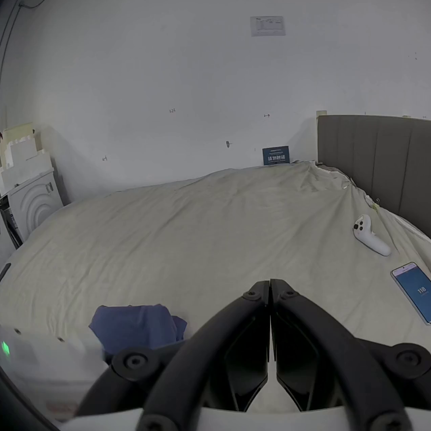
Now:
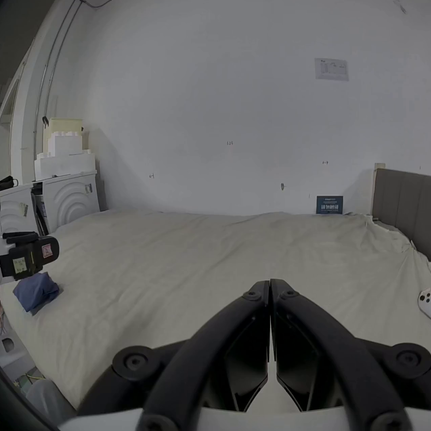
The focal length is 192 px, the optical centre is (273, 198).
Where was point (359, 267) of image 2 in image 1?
[296, 205]
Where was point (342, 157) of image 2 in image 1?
[283, 108]
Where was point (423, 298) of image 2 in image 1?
[356, 226]
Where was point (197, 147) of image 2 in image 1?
[142, 120]
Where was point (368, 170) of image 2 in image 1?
[310, 118]
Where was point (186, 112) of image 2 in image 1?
[128, 89]
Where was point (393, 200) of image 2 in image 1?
[333, 143]
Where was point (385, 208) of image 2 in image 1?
[327, 151]
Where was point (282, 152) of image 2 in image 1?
[223, 111]
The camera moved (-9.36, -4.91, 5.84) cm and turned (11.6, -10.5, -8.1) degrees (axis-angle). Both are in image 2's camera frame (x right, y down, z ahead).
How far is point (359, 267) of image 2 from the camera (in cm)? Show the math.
Same point in image 1: (296, 205)
Lens distortion: too large to triangulate
Depth ≈ 55.9 cm
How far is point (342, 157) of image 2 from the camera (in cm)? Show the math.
Same point in image 1: (283, 108)
Lens distortion: too large to triangulate
Depth ≈ 116.5 cm
